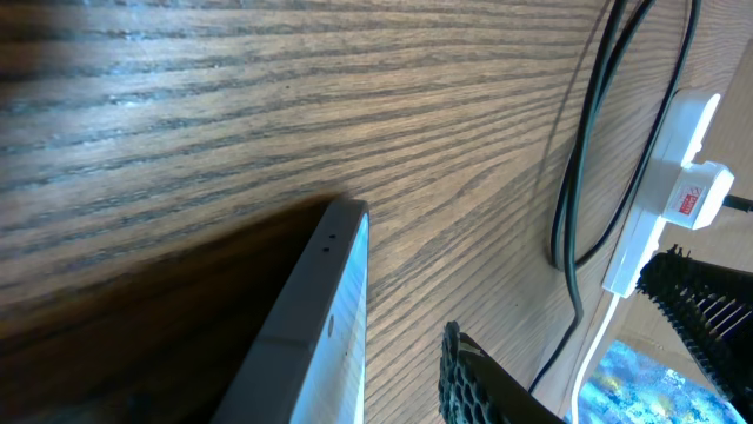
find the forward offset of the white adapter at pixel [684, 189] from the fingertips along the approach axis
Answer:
Around 226 mm.
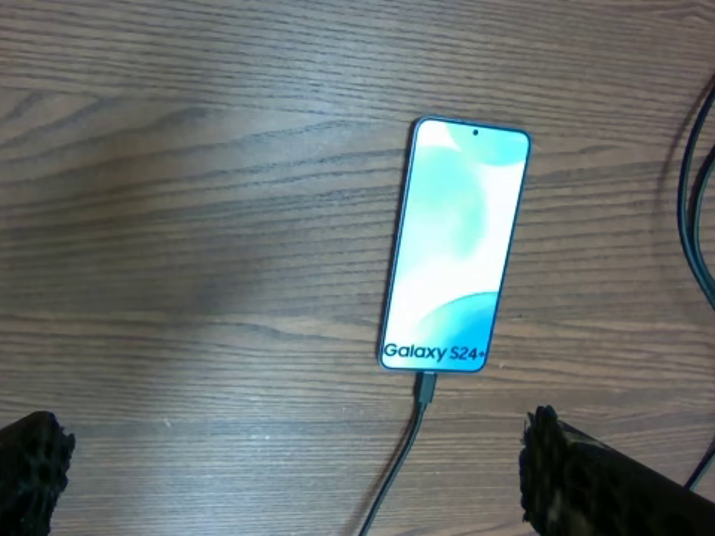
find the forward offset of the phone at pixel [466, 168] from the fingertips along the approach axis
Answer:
Around 216 mm.
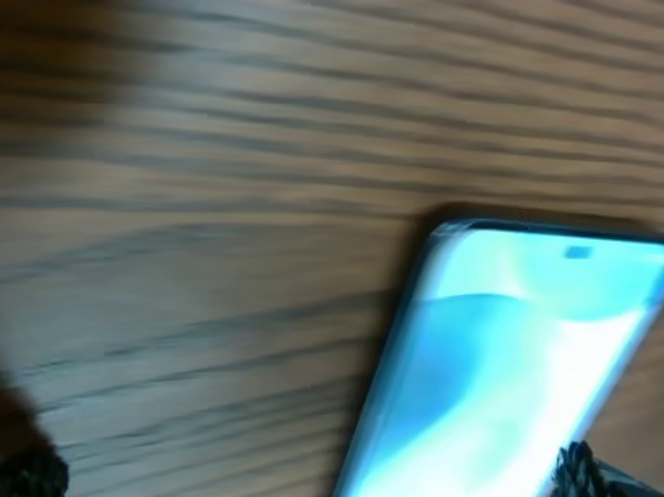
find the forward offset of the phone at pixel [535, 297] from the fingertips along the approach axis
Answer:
Around 31 mm.
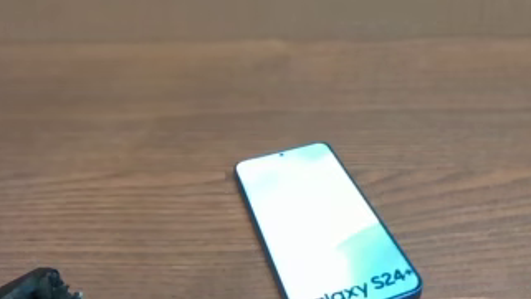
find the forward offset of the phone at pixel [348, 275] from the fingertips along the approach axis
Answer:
Around 162 mm.
